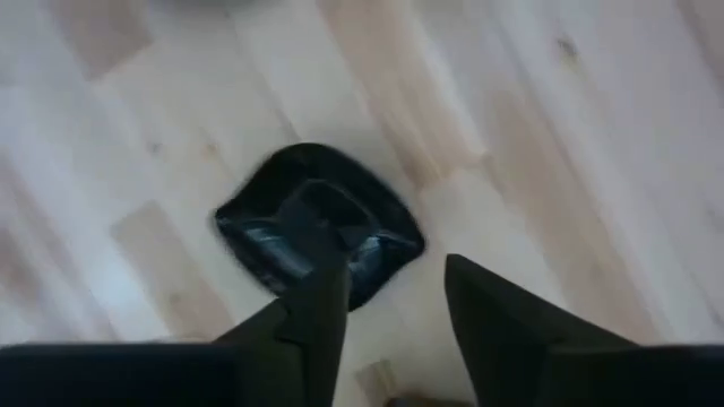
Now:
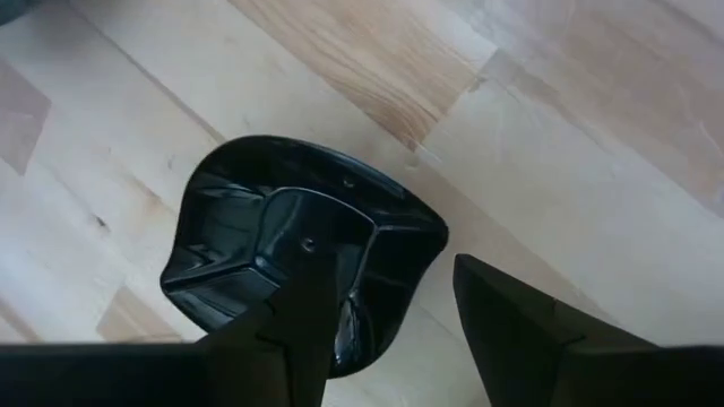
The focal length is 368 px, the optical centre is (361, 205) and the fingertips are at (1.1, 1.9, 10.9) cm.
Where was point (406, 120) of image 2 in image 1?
[420, 170]
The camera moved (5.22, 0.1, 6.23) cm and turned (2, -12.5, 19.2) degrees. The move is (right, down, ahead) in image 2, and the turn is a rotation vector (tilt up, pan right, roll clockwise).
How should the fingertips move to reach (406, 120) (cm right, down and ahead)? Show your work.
In image 1: (420, 170)
Lens distortion: small
Corrected for the turn = (420, 170) rotated by (-2, 12.5, -19.2) degrees = (491, 149)
Shift in x = 491 − 406 = 85 px
Pixels from centre = 491 − 361 = 130 px
Depth = (focal length × move right − pixels from centre × move ahead) ÷ shift = (368 × 5.22 − 130 × 6.23) ÷ 85 = (1920.96 − 809.9) ÷ 85 = 1111.06 ÷ 85 = 13.1 cm
Right of the camera = (x − centre x) × depth ÷ focal length = (406 − 361) × 13.1 ÷ 368 = 1.6 cm
Down from the camera = (y − centre y) × depth ÷ focal length = (120 − 205) × 13.1 ÷ 368 = -3.0 cm
From the fingertips = (right, down, depth) − fingertips = (1.6, -3.0, 13.1) − (1.1, 1.9, 10.9) = (0.5, -4.9, 2.2) cm
Between the fingers? no
